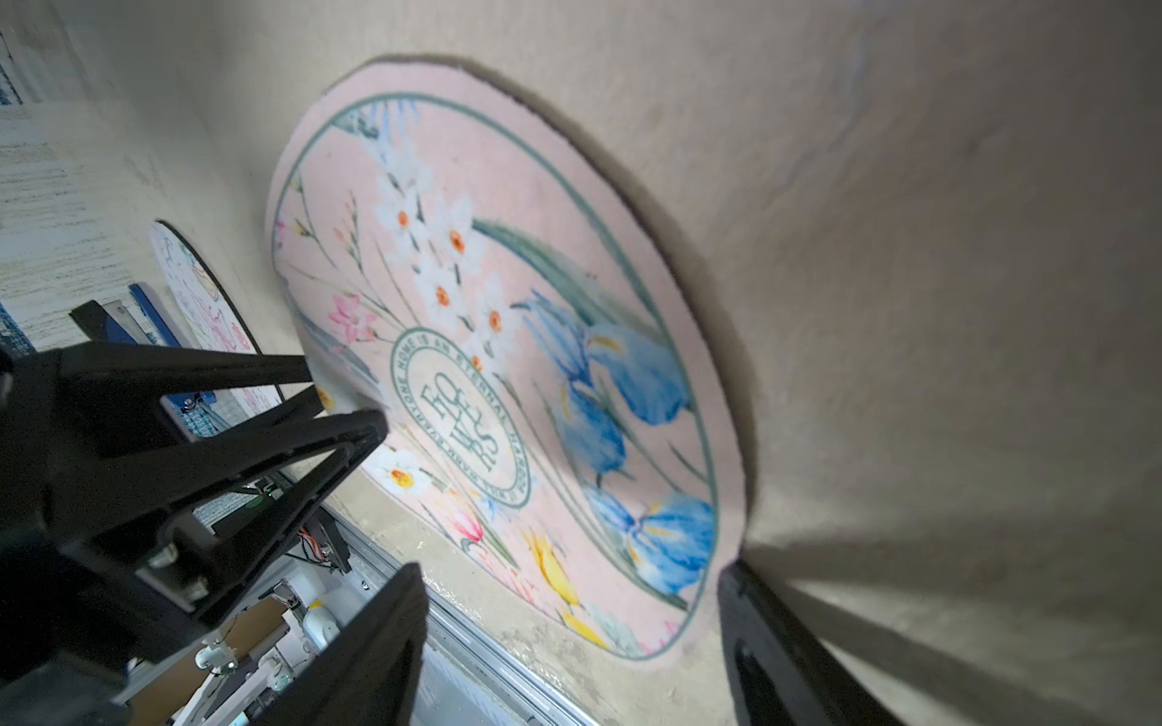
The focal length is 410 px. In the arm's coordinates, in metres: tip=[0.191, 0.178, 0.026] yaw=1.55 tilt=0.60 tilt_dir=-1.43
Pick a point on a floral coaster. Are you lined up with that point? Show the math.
Floral coaster: at (490, 308)
Spot straight below the gripper: (619, 525)
Error right in the image ≈ -0.038 m
Error up in the image ≈ 0.050 m
Image right, in the arm's axes = (cos(yaw), sin(yaw)) = (cos(1.55), sin(1.55)) = (0.021, 1.000)
Image up, in the arm's axes = (-sin(yaw), cos(yaw)) = (-1.000, 0.021)
Move = error right × image right + error up × image up = -0.038 × (0.021, 1.000) + 0.050 × (-1.000, 0.021) = (-0.051, -0.037) m
Target = tip + move = (0.191, 0.178) + (-0.051, -0.037) = (0.140, 0.141) m
Distance to move = √((-0.051)² + (-0.037)²) = 0.063 m
Lined up (within 0.02 m)? 0.063 ≥ 0.02, so no
